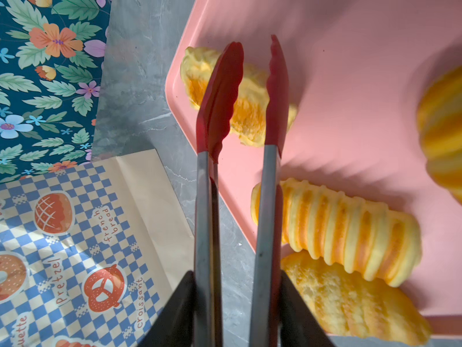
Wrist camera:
If the camera's view of one object were obstructed by the other after lining them up, which would be getting obstructed, the glossy yellow oblong toy loaf located at x=363, y=236 or the ridged yellow loaf located at x=458, y=115? Return JSON.
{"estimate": "the glossy yellow oblong toy loaf"}

Which direction, left or right, must x grow across the image so that the ridged yellow loaf located at x=458, y=115 gets a smaller x than the glossy yellow oblong toy loaf located at x=363, y=236? Return JSON.
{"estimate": "left"}

To avoid crossing, the arm entering from the image's right edge should take which object, the glossy yellow oblong toy loaf located at x=363, y=236 or the ridged yellow loaf located at x=458, y=115? Return JSON.
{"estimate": "the ridged yellow loaf"}

If the goal is to get the pink tray located at x=367, y=52 nearer the photo's vertical midline, should I tap its right or left side? Return JSON.
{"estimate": "right"}

